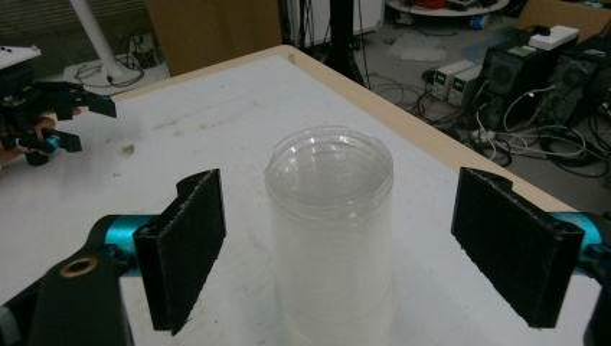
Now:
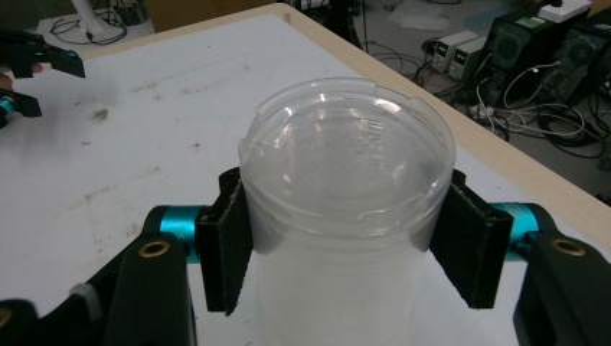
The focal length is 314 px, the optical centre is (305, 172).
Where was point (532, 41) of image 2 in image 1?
[525, 67]
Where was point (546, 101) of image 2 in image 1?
[546, 123]
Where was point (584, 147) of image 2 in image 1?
[588, 167]
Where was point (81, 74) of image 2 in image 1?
[113, 114]
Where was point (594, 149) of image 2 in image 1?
[598, 168]
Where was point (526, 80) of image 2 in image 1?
[523, 104]
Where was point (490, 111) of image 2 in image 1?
[491, 135]
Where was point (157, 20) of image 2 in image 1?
[173, 64]
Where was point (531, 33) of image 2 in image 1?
[523, 61]
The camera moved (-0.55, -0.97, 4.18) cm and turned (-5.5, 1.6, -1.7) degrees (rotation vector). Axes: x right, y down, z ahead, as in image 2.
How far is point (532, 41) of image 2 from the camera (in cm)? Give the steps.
Same point in image 1: (525, 67)
Lens distortion: small
Corrected for the turn = (525, 67) rotated by (5.5, -1.6, 1.7) degrees = (523, 41)
Shift in x = 523 − 532 = -9 px, too small to triangulate
Depth by eye ≈ 120.0 cm
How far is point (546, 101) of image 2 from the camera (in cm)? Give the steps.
Same point in image 1: (546, 123)
Lens distortion: small
Corrected for the turn = (546, 123) rotated by (5.5, -1.6, 1.7) degrees = (538, 100)
Shift in x = 538 − 546 = -8 px, too small to triangulate
Depth by eye ≈ 139.9 cm
